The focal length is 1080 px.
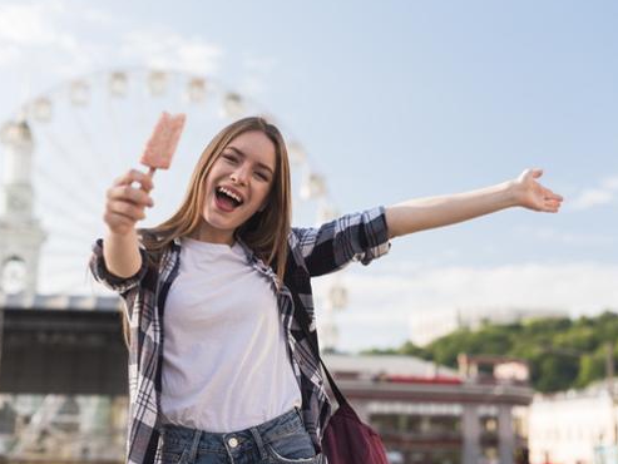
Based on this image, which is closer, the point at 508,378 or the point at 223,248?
the point at 223,248

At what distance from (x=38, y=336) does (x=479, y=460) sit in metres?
32.1

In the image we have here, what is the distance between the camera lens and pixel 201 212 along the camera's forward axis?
268 cm

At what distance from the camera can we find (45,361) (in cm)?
3262

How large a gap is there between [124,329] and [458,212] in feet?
2.87

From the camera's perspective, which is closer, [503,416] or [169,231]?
[169,231]

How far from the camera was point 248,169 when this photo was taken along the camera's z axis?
261 centimetres

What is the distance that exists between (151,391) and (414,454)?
56.3m

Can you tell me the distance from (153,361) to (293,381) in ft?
1.16

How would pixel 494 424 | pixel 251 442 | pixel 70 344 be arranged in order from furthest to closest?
pixel 494 424, pixel 70 344, pixel 251 442

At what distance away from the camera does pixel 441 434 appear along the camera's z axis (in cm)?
5672

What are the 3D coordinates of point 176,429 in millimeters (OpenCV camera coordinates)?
(-306, 455, 2489)

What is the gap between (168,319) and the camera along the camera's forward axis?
8.28 feet

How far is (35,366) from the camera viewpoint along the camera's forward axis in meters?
32.5

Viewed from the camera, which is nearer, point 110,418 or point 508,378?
point 110,418

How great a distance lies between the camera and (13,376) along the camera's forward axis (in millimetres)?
32535

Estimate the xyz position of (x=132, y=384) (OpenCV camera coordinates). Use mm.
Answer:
(-414, 357, 2531)

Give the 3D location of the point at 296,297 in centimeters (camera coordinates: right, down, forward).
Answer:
(-3, 16, 270)

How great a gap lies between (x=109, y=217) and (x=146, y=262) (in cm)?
29

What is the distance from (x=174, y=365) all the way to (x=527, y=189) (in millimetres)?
950

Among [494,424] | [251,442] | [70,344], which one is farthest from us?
[494,424]

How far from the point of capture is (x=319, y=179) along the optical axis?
34207mm

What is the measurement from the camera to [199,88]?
33959mm
